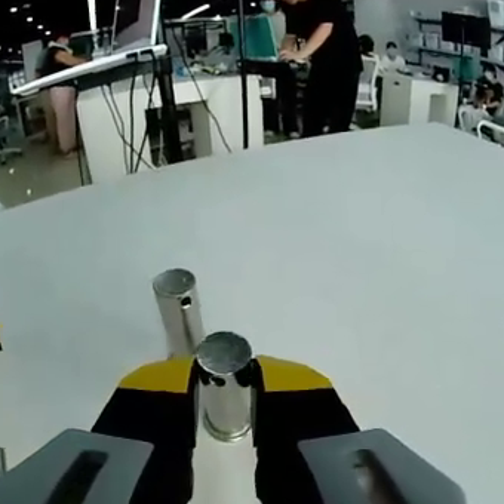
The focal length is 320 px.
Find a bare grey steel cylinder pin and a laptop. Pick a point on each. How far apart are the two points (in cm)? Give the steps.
Bare grey steel cylinder pin: pixel (175, 286), depth ≈ 13.7 cm
Laptop: pixel (135, 34), depth ≈ 53.0 cm
Gap across the image ≈ 41.3 cm
Depth gap = 53.0 - 13.7 = 39.3 cm
Distance = √(gap across the image² + depth gap²) = √(41.3² + 39.3²) = 57.0 cm
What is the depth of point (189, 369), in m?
0.100
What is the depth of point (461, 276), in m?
0.198
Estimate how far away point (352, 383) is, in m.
0.144
